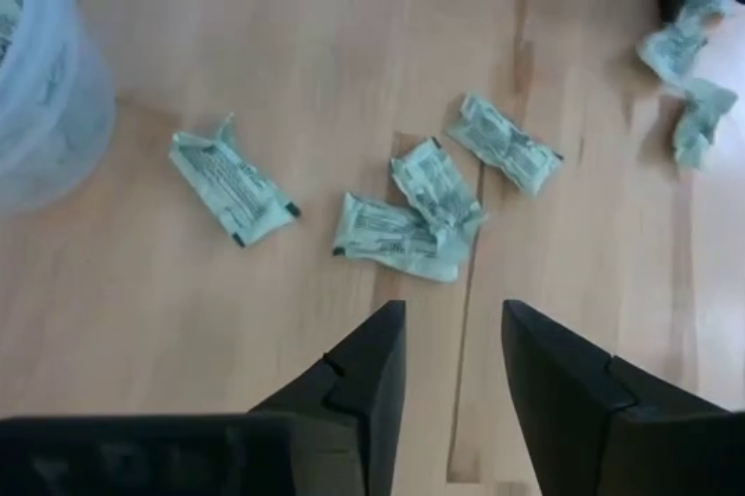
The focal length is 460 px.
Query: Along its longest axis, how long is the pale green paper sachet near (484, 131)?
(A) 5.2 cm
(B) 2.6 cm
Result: A
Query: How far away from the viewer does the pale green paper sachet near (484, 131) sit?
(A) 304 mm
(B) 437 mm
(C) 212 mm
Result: C
